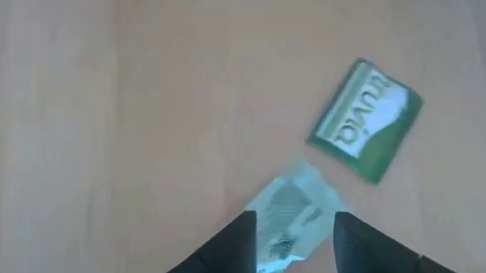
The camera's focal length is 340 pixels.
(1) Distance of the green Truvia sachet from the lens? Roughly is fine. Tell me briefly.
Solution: Somewhere near 16 centimeters.
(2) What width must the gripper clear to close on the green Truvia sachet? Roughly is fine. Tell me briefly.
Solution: The green Truvia sachet: about 4 centimeters.
